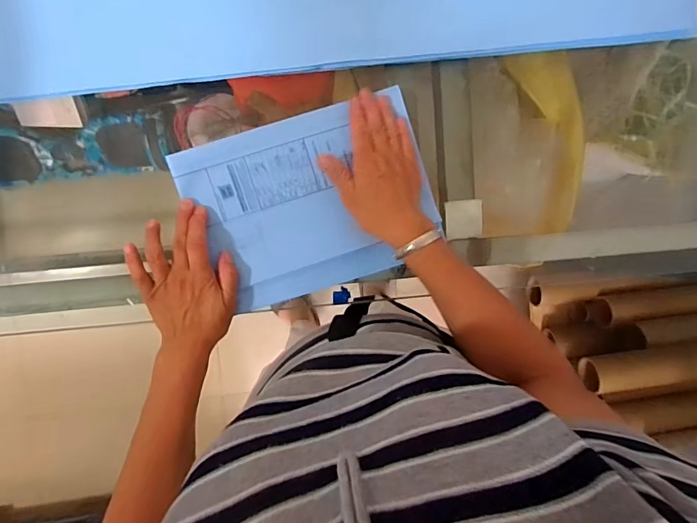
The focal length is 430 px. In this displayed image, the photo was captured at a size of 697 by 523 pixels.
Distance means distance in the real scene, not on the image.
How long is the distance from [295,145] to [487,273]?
120.9 cm

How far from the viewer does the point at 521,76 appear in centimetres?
72.7

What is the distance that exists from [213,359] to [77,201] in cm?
67.5

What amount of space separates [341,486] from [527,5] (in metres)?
0.68

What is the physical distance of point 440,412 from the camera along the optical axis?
30.6 cm

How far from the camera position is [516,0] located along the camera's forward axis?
2.069ft

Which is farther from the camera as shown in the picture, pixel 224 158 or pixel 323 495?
pixel 224 158

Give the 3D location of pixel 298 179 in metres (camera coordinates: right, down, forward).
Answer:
(-0.062, -0.102, 0.534)

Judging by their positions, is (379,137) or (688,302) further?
(688,302)

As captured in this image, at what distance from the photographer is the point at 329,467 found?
0.965ft

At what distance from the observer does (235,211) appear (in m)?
0.54

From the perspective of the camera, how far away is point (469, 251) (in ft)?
1.89

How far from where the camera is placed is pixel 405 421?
12.13 inches

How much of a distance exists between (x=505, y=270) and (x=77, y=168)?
1.49m

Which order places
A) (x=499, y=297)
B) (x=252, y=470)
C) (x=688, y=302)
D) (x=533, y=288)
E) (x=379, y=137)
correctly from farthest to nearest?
(x=533, y=288) > (x=688, y=302) > (x=379, y=137) > (x=499, y=297) > (x=252, y=470)

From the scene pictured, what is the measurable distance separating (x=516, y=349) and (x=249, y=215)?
0.34m

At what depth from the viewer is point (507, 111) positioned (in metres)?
0.67

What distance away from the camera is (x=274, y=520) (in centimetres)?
26.8

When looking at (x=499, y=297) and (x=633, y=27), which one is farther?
(x=633, y=27)

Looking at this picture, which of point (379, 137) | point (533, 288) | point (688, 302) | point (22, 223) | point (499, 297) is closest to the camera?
point (499, 297)

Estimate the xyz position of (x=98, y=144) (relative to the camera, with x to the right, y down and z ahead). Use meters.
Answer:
(-0.726, -0.340, 1.247)

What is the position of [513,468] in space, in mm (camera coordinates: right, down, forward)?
(98, 123, 260)

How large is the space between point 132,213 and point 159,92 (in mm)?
412
